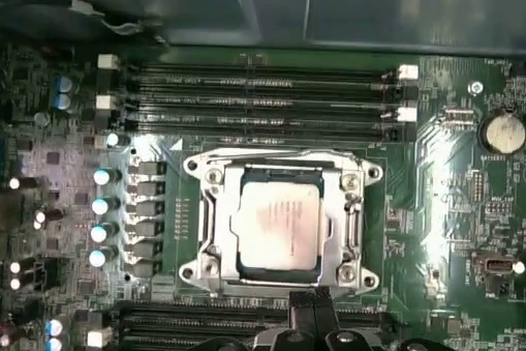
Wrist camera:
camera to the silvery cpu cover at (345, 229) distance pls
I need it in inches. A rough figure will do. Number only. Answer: 8
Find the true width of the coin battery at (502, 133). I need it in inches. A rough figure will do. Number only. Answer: 1
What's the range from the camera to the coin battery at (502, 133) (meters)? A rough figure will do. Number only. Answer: 0.21
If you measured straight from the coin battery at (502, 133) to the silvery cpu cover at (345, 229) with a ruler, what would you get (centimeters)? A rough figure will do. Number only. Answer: 9
